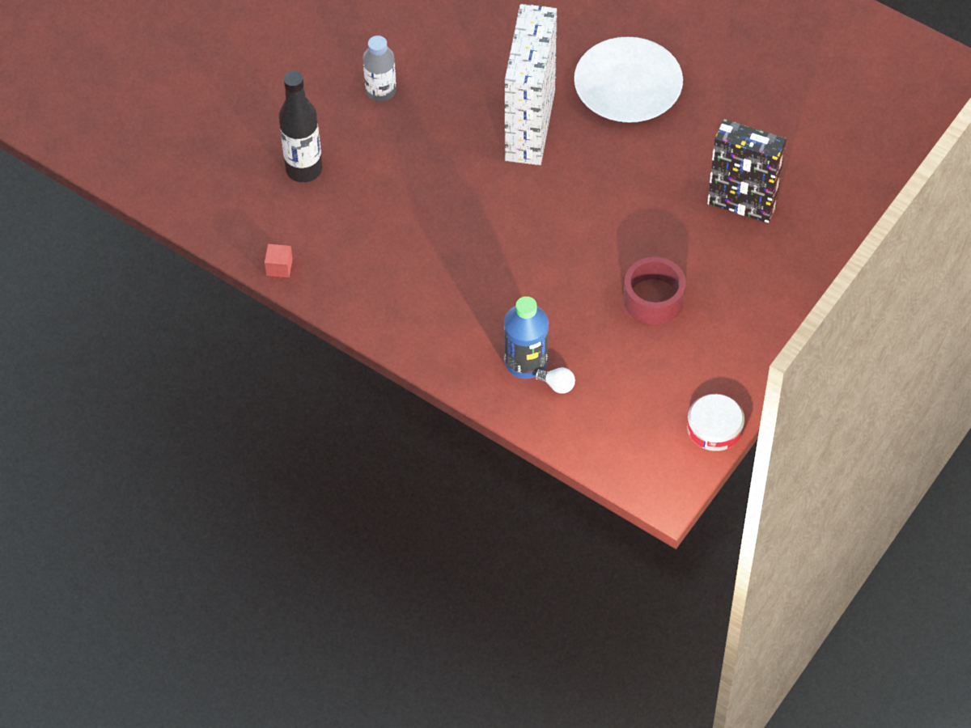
If you stretched a string from the cube near (278, 260) straight to the bottle near (526, 339), how long would it be? No need to be exact. Answer: Roughly 0.4 m.
At what distance from the camera does the bottle near (526, 339) appear? No need to be exact. Answer: Roughly 3.8 m.
what depth is the cube near (278, 260) at
No need to be exact. Answer: Roughly 4.0 m.
depth of the point at (159, 704)
No need to be exact. Answer: Roughly 4.5 m.
Quick one: depth of the box near (530, 84)? No need to be exact. Answer: Roughly 3.9 m.
is the camera less than 1.6 m away from the can near (715, 422) Answer: No.
How far is the can near (715, 422) from the box near (530, 84)? No need to be exact. Answer: Roughly 0.6 m.
distance camera the point at (165, 214)
No need to be exact. Answer: Roughly 4.1 m.
